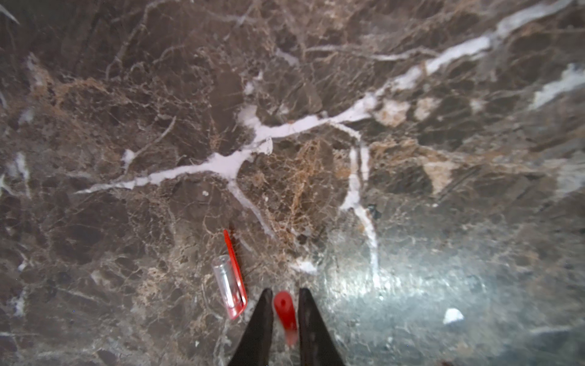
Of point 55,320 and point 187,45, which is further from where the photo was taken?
point 55,320

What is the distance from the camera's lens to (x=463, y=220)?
3.87 inches

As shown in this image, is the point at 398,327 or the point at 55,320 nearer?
the point at 398,327

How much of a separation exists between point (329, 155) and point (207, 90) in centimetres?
6.8

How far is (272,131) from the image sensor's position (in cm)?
10.2

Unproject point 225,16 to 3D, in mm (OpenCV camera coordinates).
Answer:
(-28, -71, 94)

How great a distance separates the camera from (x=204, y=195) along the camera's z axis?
11.5 centimetres

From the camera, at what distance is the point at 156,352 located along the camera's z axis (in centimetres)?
14.8

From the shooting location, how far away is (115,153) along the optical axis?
11.7 centimetres

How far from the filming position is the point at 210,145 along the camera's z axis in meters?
0.108

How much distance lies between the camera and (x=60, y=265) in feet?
0.469

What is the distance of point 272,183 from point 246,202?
1.8 centimetres

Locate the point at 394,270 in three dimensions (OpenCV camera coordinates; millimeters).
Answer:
(58, 44, 109)

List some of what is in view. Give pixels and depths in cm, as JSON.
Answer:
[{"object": "marble table", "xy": [316, 127], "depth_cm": 9.9}, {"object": "blurred red cap", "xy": [285, 308], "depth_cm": 12.3}]

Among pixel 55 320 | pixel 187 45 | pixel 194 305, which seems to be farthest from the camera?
pixel 55 320

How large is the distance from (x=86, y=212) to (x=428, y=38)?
20.4 cm

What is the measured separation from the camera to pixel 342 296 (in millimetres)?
116

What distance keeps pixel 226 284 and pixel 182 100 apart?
0.316 feet
